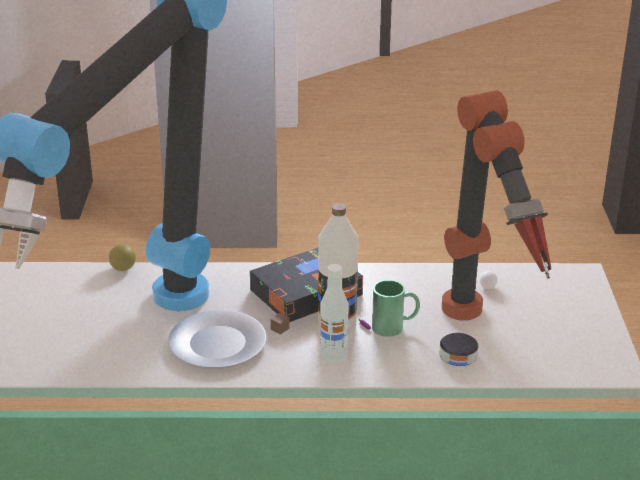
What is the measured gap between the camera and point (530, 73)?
18.365ft

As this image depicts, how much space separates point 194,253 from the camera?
2.651 metres

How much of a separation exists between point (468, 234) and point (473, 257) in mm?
65

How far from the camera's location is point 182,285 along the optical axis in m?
2.695

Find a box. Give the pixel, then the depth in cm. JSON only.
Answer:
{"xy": [291, 285], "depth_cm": 269.5}

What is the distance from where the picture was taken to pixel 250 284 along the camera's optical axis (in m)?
2.769

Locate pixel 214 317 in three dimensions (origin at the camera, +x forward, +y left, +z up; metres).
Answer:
(2.660, 0.243, -0.178)

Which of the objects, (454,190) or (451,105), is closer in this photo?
(454,190)

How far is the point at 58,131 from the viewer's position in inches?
86.63

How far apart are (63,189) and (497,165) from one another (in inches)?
91.73

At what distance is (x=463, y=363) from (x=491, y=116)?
54.1 centimetres

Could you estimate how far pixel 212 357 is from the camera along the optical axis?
254.1 cm

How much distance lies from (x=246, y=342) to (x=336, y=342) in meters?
0.219

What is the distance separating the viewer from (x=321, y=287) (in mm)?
2576

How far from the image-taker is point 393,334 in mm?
2617

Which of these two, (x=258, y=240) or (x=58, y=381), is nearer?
(x=58, y=381)

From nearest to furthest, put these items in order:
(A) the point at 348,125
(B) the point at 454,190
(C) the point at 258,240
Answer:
1. (C) the point at 258,240
2. (B) the point at 454,190
3. (A) the point at 348,125

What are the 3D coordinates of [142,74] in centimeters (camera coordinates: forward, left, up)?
(492.7, 75.7, 70.5)
